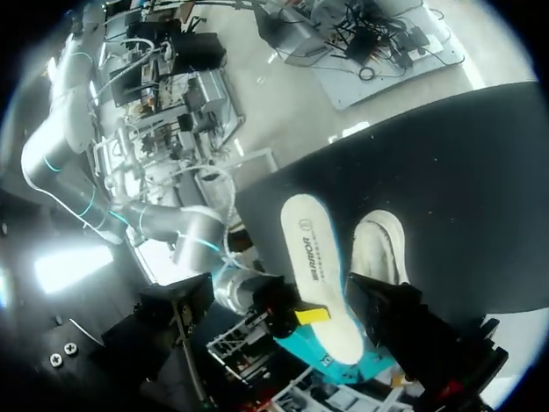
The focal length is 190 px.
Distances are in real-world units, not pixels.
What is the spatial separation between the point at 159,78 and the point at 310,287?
2188 mm

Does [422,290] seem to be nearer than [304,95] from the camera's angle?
Yes

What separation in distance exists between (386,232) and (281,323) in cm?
22.0

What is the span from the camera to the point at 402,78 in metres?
0.519

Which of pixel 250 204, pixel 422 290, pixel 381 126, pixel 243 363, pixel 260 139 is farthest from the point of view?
pixel 243 363

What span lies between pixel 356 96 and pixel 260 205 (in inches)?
29.05

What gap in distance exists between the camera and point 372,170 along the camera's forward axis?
0.252 metres

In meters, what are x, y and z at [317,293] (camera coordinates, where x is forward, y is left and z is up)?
(0.190, -0.049, -0.100)

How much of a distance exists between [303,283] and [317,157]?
22.4 cm

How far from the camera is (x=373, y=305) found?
6.7 cm

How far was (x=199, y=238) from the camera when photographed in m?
0.355

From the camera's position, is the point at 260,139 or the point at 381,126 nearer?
the point at 381,126

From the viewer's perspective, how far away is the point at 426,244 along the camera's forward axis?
0.216 metres

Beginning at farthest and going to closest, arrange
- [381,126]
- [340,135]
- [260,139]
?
[260,139]
[340,135]
[381,126]

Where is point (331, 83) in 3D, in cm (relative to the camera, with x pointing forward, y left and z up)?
(81.5, -30.3, 66.6)

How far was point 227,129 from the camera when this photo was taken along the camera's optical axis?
73.13 inches

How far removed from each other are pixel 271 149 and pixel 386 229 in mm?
1444

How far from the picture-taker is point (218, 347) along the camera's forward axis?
125.29 inches

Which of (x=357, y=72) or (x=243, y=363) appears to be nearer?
(x=357, y=72)

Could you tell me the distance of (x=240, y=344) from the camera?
3404mm

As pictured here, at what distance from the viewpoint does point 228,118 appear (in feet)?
5.715

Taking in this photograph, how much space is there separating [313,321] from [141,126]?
211.4cm

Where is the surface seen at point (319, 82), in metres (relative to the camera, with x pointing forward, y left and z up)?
(0.926, -0.267, 0.758)
